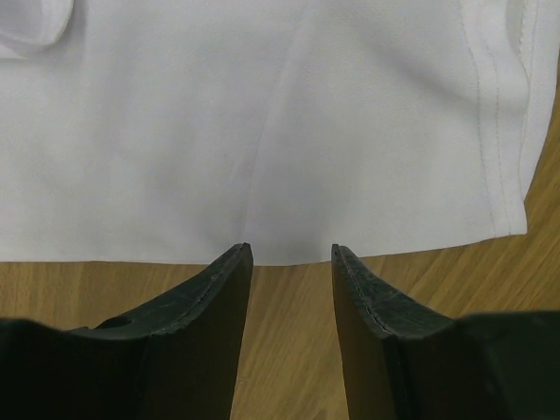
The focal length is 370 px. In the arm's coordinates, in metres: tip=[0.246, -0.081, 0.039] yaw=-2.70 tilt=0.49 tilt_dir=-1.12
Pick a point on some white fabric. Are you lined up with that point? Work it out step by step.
White fabric: at (288, 115)
Spot straight below the gripper: (293, 221)
Error right in the image: about -0.001 m
Error up in the image: about 0.050 m
Image right, in the arm's axes = (cos(yaw), sin(yaw)) = (cos(-2.70), sin(-2.70)) = (-0.904, -0.427)
Image up, in the arm's axes = (-sin(yaw), cos(yaw)) = (0.427, -0.904)
Move = error right * image right + error up * image up = -0.001 * (-0.904, -0.427) + 0.050 * (0.427, -0.904) = (0.022, -0.045) m
New position = tip + move = (0.246, -0.081) + (0.022, -0.045) = (0.268, -0.126) m
Distance to move = sqrt(0.022^2 + (-0.045)^2) = 0.050 m
Lined up (within 0.02 m)? 0.050 >= 0.02, so no
